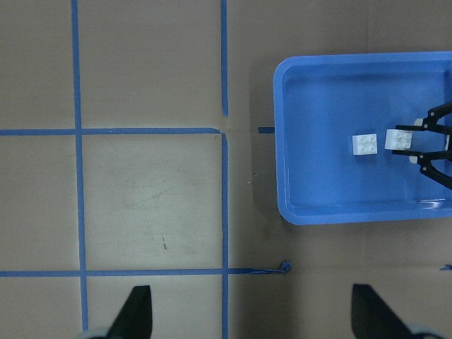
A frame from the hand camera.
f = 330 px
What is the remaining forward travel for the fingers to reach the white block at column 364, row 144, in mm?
375 millimetres

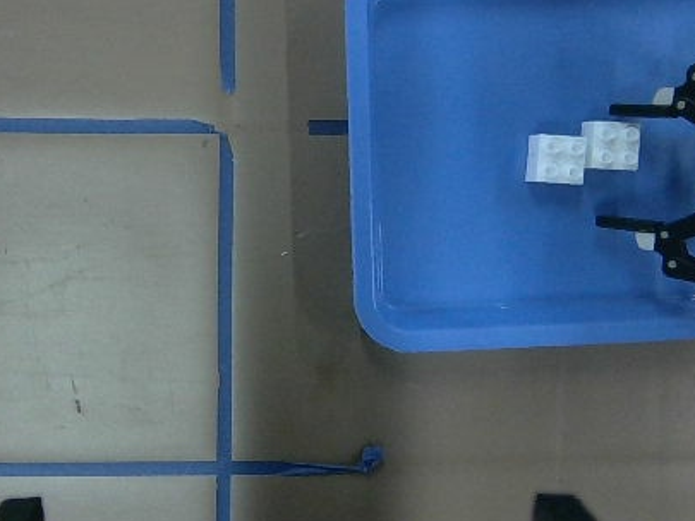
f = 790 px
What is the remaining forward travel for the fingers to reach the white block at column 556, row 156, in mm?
375 millimetres

